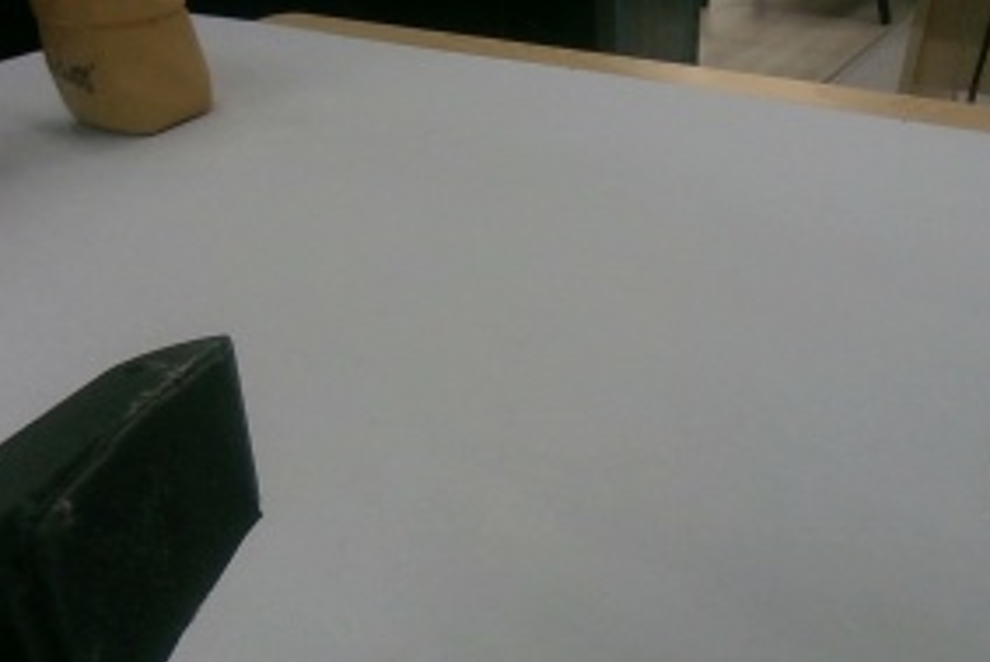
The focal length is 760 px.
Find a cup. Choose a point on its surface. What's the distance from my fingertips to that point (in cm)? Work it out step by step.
Where the fingertips would meet: pixel (632, 425), depth ~ 11.2 cm
Cup: pixel (124, 57), depth ~ 39.6 cm
Ahead = object depth - fingertip depth = 39.6 - 11.2 = 28.4 cm
Right of the fingertips ~ -24.4 cm
Down from the fingertips ~ -17.6 cm
Total distance = sqrt(ahead**2 + right**2 + down**2) = sqrt(28.4**2 + (-24.4)**2 + (-17.6)**2) = 41.4 cm
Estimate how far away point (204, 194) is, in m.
0.357
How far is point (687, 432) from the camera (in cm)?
21.5
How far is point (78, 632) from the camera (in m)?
0.060
